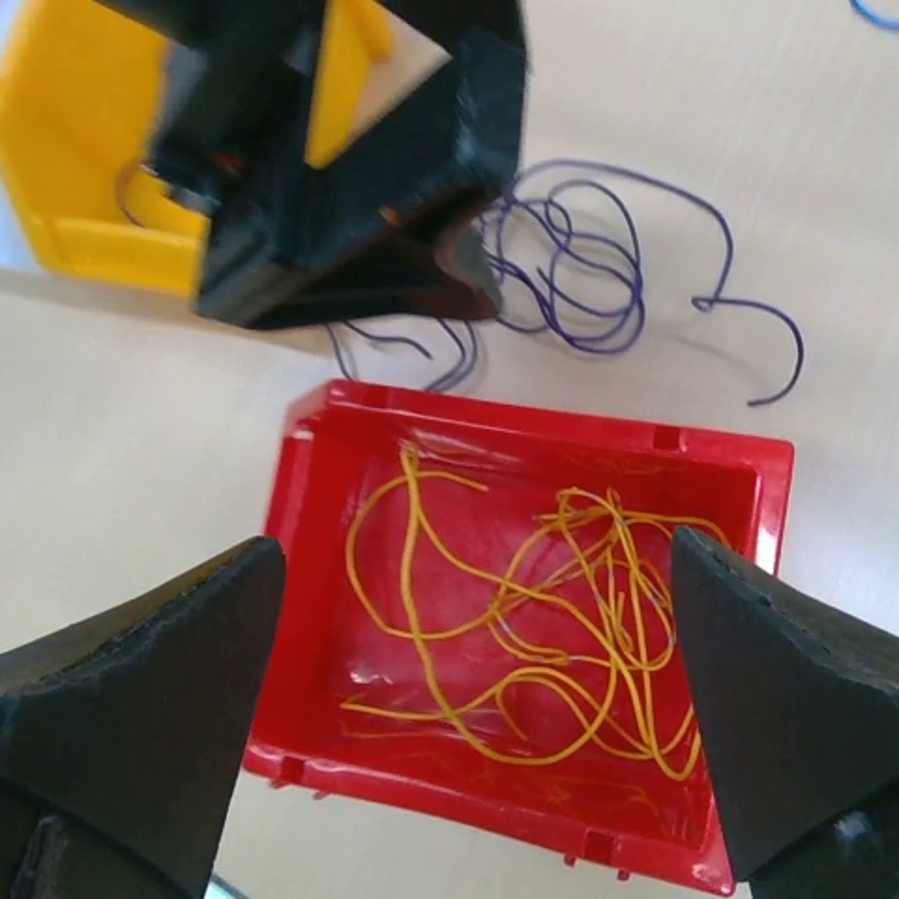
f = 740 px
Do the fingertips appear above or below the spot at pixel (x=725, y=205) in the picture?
Below
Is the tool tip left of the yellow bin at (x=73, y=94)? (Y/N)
N
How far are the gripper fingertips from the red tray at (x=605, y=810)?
Approx. 108 mm
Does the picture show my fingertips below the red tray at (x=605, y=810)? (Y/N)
N
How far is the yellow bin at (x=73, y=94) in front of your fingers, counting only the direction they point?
Approx. 235 mm
